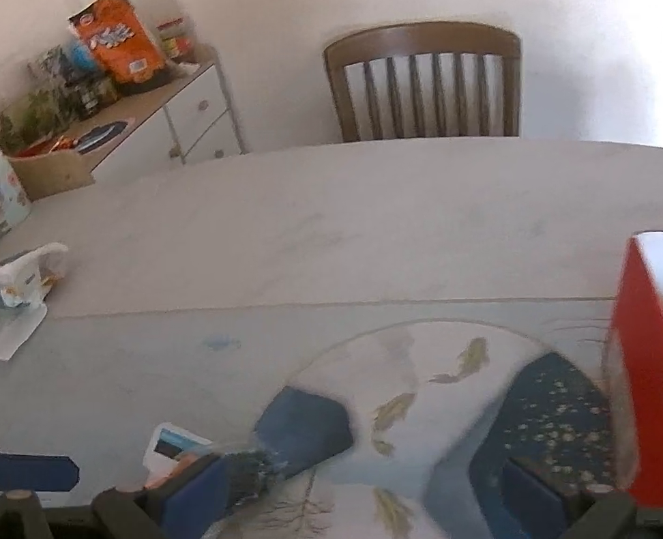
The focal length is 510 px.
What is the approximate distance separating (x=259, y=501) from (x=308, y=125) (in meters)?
1.181

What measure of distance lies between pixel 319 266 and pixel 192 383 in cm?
15.6

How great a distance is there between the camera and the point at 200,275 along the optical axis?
489 millimetres

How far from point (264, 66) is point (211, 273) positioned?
93.2 cm

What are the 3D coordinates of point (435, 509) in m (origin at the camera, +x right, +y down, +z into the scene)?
(0.058, 0.134, 0.260)

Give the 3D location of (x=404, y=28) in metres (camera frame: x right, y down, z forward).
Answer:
(0.159, -0.567, 1.085)

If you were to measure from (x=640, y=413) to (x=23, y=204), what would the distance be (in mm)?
891

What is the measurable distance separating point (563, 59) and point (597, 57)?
0.286 ft

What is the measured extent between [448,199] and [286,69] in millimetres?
897

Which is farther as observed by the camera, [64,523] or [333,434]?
[333,434]

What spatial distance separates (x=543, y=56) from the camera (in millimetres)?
1092

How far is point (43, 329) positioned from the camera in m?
0.485

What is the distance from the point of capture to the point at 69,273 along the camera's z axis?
0.560 m

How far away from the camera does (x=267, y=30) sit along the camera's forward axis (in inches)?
46.59

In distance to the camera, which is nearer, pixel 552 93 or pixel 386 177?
pixel 386 177

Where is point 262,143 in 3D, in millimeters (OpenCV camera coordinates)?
(-196, -357, 1398)

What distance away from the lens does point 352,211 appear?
52.1cm

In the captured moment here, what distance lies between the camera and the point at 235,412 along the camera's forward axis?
1.136 ft

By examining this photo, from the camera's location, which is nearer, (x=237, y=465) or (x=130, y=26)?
(x=237, y=465)

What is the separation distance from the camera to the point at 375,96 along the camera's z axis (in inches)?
47.70

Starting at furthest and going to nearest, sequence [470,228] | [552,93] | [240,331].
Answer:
1. [552,93]
2. [470,228]
3. [240,331]

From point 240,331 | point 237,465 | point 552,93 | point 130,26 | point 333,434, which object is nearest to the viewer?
point 237,465

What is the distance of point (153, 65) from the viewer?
1.069 metres
